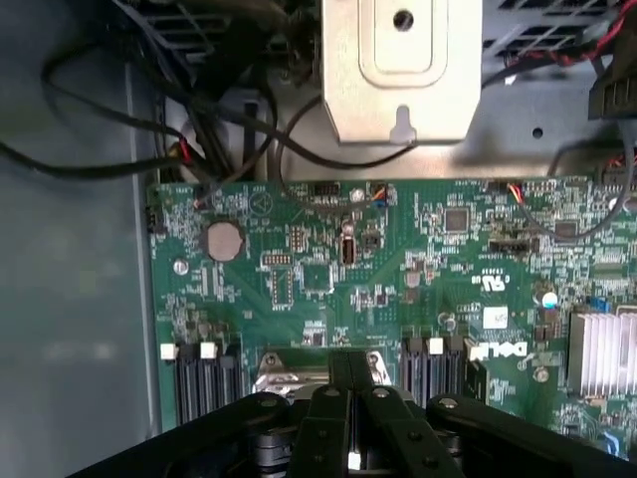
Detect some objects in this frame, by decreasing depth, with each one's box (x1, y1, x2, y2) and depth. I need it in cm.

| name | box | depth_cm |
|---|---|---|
| black memory slot | [201, 360, 215, 413] | 21.5 |
| black memory slot | [174, 360, 189, 425] | 21.4 |
| black memory slot | [196, 360, 211, 416] | 21.3 |
| black memory slot | [212, 359, 223, 409] | 21.2 |
| black memory slot | [186, 361, 200, 421] | 21.2 |
| green motherboard | [147, 177, 637, 457] | 20.9 |
| silver metal heatsink | [568, 314, 637, 395] | 20.2 |
| black plastic connector | [597, 166, 637, 189] | 19.8 |
| black cable | [482, 58, 554, 90] | 17.9 |
| black cable | [518, 121, 635, 241] | 17.2 |
| black cable | [286, 96, 416, 170] | 16.2 |
| black cable | [0, 141, 176, 180] | 14.7 |

